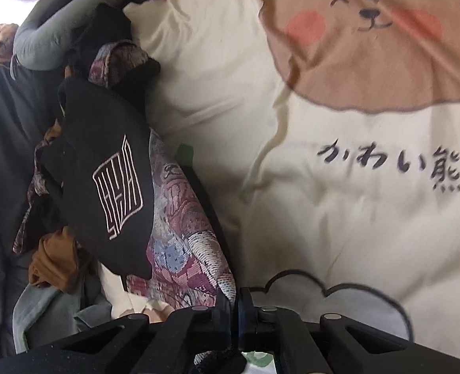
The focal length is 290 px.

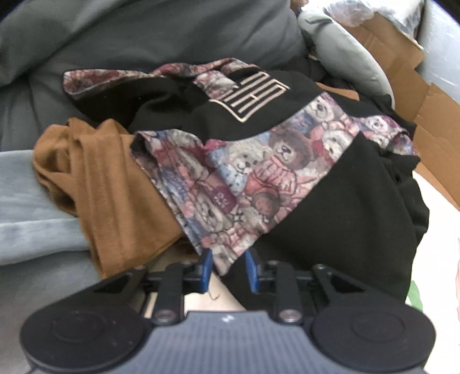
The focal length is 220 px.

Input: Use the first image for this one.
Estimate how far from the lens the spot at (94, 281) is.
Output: ~49.9 centimeters
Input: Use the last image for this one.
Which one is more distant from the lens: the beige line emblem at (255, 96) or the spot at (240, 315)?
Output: the beige line emblem at (255, 96)
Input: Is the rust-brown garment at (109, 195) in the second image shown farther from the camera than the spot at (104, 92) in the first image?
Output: no
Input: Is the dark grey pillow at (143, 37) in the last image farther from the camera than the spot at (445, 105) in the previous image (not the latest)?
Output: yes
